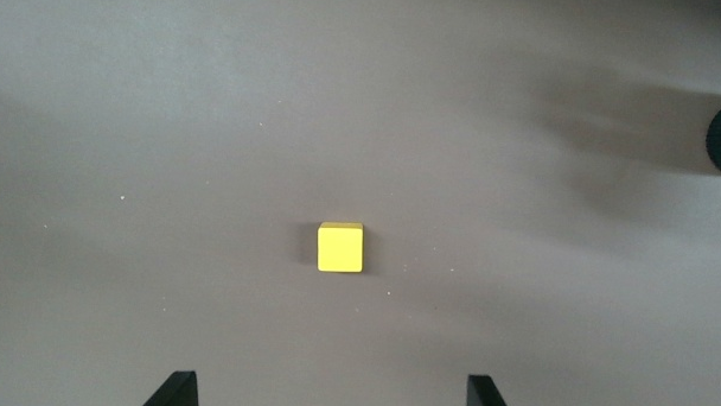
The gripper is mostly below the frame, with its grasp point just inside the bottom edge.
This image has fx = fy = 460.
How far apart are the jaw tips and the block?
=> 34.4 centimetres
